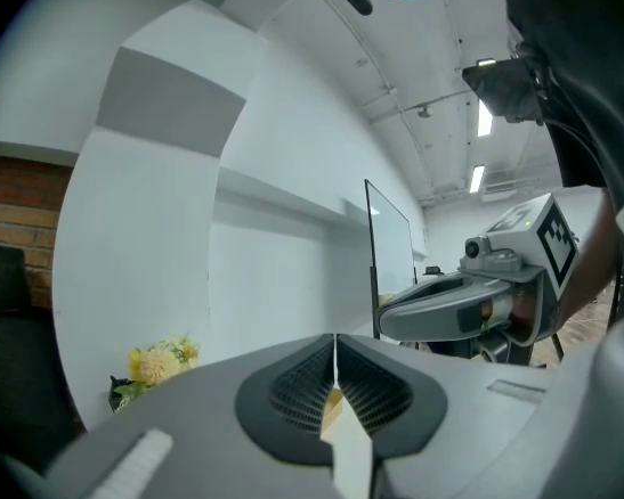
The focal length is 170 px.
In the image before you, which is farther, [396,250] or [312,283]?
[396,250]

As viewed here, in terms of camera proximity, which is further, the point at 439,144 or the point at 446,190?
the point at 446,190

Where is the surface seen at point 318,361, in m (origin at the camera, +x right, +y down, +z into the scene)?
(0.002, 0.061, 0.083)

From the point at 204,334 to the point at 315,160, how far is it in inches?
37.77

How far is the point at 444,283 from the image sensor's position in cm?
13.5

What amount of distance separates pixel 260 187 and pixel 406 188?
2.85m

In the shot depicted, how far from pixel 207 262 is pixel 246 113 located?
63.6 centimetres

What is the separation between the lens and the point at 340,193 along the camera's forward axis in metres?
1.08

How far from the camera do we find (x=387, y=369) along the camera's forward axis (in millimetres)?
58

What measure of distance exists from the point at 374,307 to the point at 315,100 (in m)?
1.47

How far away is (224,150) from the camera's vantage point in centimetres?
53.2

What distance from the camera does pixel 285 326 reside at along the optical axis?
820 mm

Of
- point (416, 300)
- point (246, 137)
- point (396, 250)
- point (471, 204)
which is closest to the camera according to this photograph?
point (416, 300)

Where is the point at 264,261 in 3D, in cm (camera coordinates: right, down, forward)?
(-22.1, 5.5, 78.8)

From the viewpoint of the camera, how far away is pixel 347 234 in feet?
4.37

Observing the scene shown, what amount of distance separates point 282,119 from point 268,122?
0.12 metres

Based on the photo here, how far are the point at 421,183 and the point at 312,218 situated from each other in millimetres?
2919

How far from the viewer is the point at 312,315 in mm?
955

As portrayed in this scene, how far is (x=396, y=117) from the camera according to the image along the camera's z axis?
1.61 metres

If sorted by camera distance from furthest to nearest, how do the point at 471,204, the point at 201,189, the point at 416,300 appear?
the point at 471,204 > the point at 201,189 > the point at 416,300

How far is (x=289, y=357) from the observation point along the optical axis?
0.247 ft

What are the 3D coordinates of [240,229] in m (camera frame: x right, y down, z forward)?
(-0.308, -0.085, 0.720)

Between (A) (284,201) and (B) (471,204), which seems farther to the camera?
(B) (471,204)
